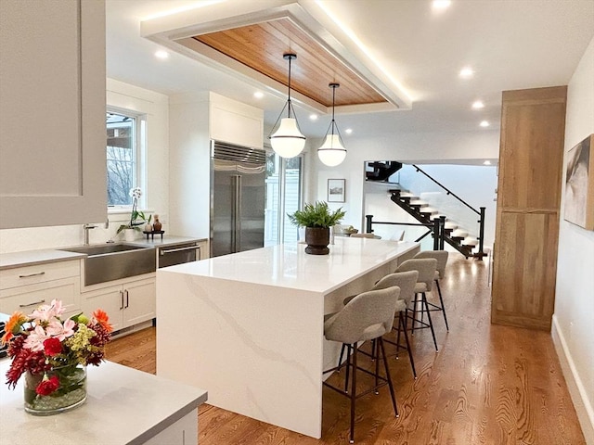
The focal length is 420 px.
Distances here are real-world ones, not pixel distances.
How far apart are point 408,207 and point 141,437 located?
10.4 meters

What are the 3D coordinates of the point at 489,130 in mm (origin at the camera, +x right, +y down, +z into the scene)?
(3288, -1576, 7195)

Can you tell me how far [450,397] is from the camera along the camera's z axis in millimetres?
3033

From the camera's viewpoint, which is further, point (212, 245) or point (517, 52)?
point (212, 245)

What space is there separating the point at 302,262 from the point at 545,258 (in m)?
2.91

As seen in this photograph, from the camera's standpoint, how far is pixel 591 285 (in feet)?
8.97

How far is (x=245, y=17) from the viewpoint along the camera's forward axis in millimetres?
2717

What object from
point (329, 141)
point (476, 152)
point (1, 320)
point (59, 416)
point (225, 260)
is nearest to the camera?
point (59, 416)

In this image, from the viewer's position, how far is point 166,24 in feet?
9.75

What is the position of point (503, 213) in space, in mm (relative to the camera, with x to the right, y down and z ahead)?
(2297, -98, 4688)

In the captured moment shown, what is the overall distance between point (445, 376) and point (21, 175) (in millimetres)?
3401

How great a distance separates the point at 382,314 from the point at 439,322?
2.61 meters

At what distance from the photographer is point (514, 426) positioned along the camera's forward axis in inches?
105

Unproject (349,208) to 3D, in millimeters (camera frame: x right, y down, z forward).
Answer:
(1086, -298, 8727)

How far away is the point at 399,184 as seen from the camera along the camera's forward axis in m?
11.3

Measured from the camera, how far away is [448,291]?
6340 mm

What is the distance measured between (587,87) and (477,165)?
6.72m

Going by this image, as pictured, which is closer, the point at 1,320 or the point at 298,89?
the point at 1,320

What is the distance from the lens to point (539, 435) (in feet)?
8.52

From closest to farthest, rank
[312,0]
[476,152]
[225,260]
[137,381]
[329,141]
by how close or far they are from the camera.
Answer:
[137,381]
[312,0]
[225,260]
[329,141]
[476,152]

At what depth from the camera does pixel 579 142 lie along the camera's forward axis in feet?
11.0

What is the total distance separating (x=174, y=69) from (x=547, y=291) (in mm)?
4526
